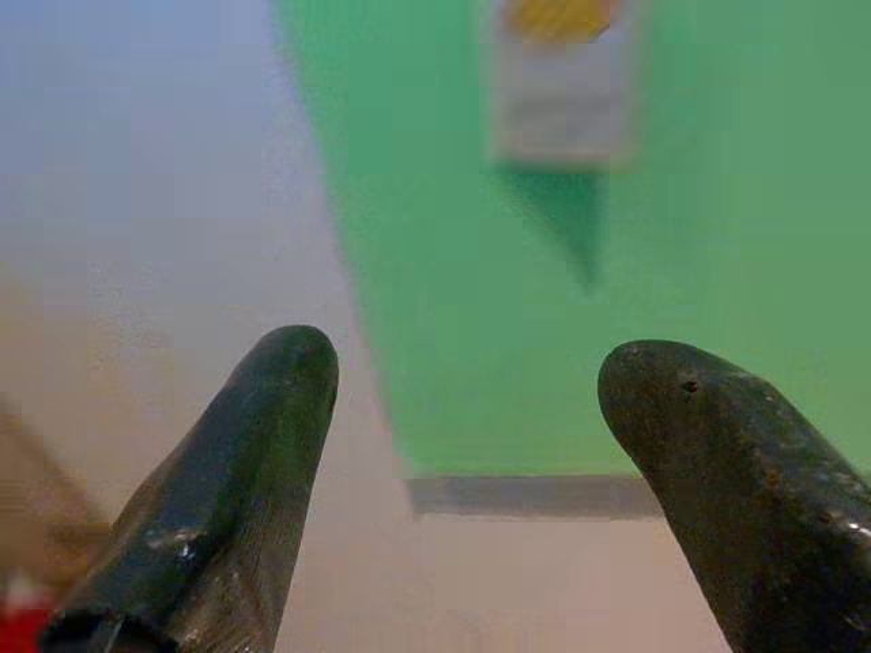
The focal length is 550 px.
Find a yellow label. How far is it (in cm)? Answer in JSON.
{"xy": [542, 21], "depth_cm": 17.1}
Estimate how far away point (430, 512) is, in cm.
36.2
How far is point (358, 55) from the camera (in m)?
0.209
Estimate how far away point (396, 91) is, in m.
0.211
